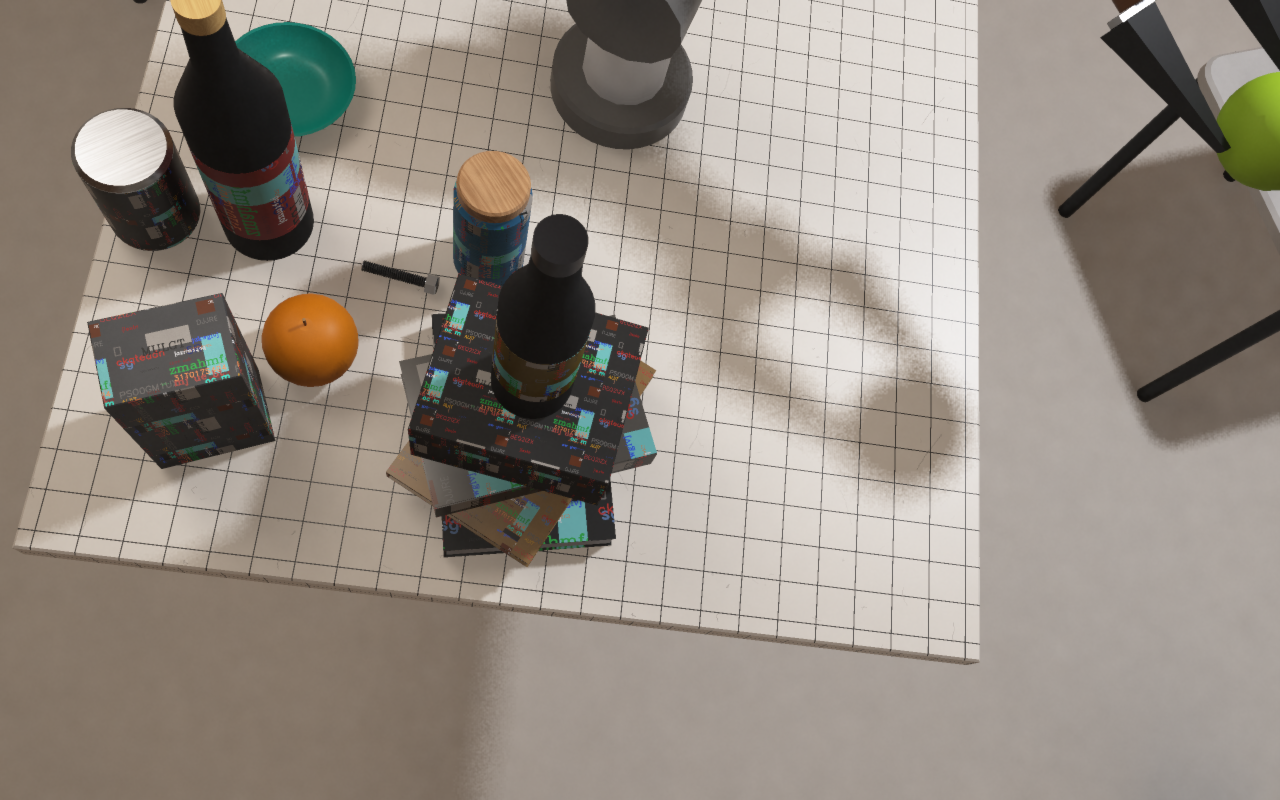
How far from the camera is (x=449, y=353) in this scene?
825 mm

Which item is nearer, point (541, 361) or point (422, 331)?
point (541, 361)

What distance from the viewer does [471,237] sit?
0.906 m

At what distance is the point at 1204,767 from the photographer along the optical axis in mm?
1872

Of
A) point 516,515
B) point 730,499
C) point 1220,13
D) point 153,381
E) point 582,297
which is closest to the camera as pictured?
point 582,297

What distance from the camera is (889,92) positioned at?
1.132m

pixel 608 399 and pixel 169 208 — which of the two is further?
pixel 169 208

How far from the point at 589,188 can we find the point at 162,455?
0.434 metres

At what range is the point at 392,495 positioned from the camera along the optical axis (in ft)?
3.051

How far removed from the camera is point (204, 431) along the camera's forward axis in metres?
0.857

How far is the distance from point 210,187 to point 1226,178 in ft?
6.725

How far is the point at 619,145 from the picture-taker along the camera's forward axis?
3.455ft

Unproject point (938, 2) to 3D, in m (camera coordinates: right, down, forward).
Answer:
(0.309, -0.411, 1.177)

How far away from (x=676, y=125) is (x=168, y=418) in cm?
53.0

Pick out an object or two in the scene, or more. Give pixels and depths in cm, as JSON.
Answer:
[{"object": "bowl", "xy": [304, 71], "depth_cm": 103.3}, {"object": "box", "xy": [511, 441], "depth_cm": 81.1}]

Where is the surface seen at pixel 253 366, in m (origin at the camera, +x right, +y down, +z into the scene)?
(-0.306, -0.026, 0.899)

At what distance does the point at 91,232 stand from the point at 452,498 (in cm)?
129.9

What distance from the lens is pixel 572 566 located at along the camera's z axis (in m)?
0.935
